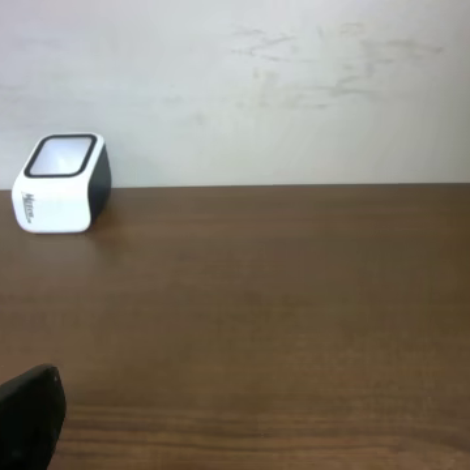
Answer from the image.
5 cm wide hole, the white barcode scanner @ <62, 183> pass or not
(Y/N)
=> N.
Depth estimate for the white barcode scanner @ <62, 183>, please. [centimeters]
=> 49.2
